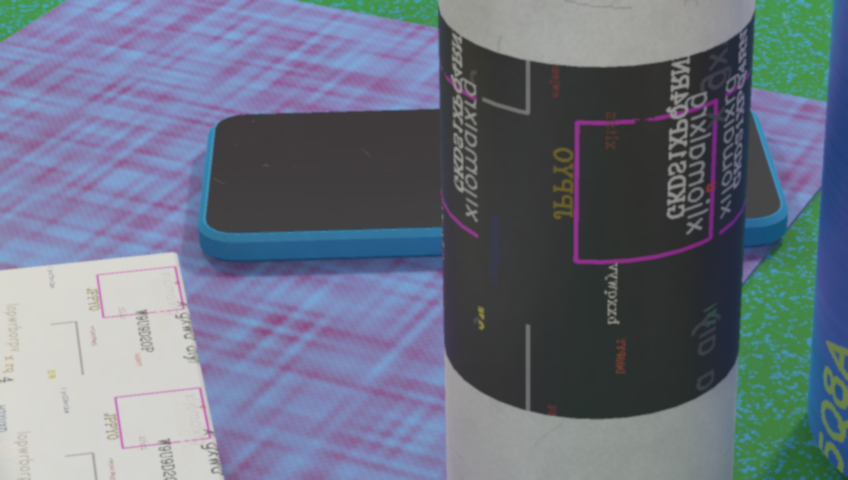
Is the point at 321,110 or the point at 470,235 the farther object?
the point at 321,110

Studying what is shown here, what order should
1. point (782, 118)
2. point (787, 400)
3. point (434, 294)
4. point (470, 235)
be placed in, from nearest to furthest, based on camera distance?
1. point (470, 235)
2. point (787, 400)
3. point (434, 294)
4. point (782, 118)

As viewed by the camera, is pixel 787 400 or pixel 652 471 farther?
pixel 787 400

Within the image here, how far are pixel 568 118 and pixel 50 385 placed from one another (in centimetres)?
12.2

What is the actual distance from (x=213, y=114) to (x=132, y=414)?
22.2 centimetres

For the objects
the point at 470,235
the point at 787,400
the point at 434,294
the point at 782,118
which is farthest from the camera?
the point at 782,118

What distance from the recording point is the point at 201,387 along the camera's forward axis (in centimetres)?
50.2

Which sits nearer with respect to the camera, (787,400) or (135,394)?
(135,394)

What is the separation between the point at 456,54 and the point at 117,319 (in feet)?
0.34

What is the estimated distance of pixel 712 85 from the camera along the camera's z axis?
462 mm

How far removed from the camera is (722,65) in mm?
463

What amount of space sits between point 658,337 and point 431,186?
0.564 ft

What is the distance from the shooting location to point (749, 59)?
1.553 feet

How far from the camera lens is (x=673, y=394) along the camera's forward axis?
0.49 meters

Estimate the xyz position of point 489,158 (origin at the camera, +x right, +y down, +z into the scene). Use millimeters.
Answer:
(12, -15, 470)

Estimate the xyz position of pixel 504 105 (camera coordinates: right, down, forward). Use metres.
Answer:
(0.015, -0.025, 0.463)

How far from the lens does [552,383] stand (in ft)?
1.59

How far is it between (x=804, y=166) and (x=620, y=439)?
198mm

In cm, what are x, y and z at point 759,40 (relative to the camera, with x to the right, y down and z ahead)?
(9.9, -5.9, 74.3)

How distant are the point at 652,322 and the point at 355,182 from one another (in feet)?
0.59

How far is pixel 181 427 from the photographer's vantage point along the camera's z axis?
489mm

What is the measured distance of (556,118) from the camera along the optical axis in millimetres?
459

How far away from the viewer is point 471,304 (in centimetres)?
49.0
